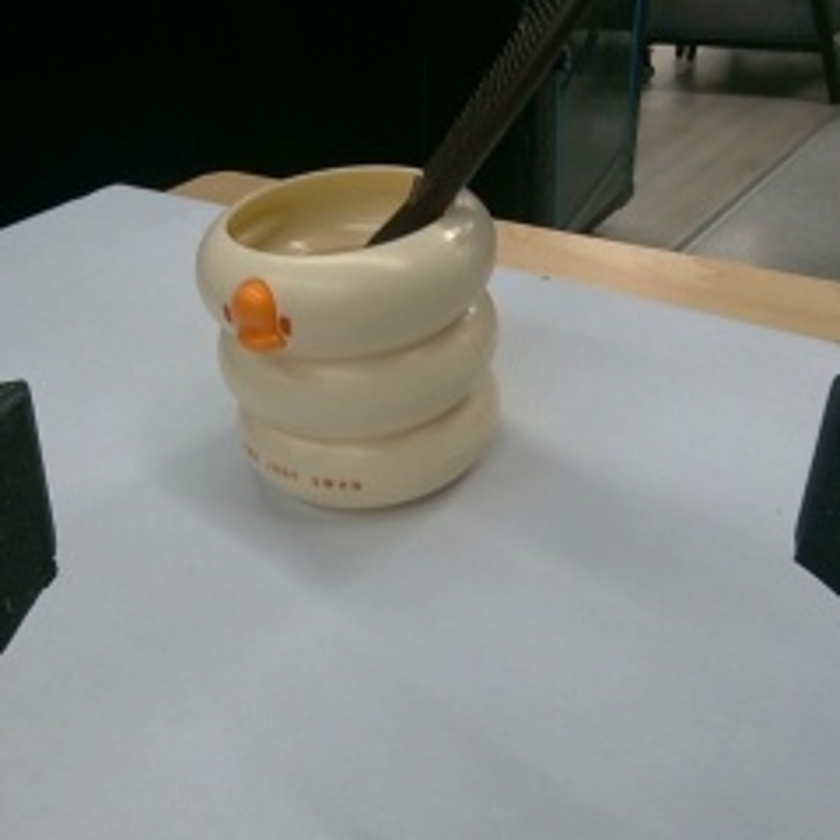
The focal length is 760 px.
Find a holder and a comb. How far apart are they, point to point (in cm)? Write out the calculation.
Holder: pixel (355, 334), depth ≈ 23.1 cm
Comb: pixel (488, 106), depth ≈ 22.0 cm
Difference in the image plane ≈ 7.6 cm
Depth difference = 23.1 - 22.0 = 1.1 cm
Straight-line distance = √(difference in the image plane² + depth difference²) = √(7.6² + 1.1²) = 7.7 cm
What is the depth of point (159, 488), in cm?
30.6
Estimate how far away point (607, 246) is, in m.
0.48
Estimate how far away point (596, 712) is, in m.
0.21
